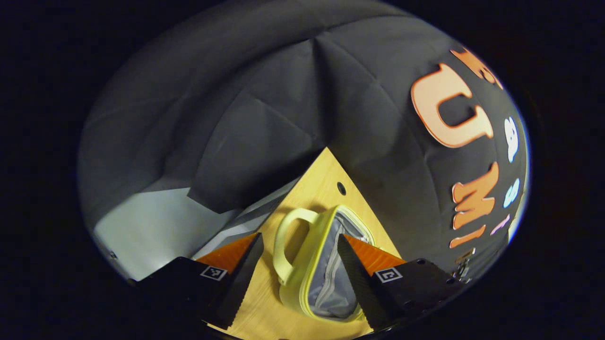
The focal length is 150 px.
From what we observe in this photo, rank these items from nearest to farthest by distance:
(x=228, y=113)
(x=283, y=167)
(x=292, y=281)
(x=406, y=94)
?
(x=292, y=281) → (x=406, y=94) → (x=228, y=113) → (x=283, y=167)

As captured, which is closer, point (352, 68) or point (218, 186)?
point (352, 68)

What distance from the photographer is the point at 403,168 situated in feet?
1.690

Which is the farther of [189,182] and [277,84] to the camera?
[189,182]

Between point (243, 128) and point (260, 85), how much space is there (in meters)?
0.227

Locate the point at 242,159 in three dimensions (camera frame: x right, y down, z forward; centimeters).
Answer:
(-29.4, -7.6, 71.2)

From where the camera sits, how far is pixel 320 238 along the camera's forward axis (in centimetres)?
21.9

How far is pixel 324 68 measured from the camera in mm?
435

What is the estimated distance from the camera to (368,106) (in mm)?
476

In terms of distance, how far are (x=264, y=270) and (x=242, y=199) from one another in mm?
821

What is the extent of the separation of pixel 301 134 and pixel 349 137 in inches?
8.28

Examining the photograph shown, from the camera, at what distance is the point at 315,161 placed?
0.523 metres

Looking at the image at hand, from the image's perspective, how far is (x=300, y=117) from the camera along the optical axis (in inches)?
23.64

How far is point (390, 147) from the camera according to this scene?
0.516 meters

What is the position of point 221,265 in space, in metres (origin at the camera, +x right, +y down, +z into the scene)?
(-0.052, 0.069, 0.070)

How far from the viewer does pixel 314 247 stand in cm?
20.9

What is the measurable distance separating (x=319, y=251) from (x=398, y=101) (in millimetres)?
584

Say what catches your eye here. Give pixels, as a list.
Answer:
- suitcase (326, 278)
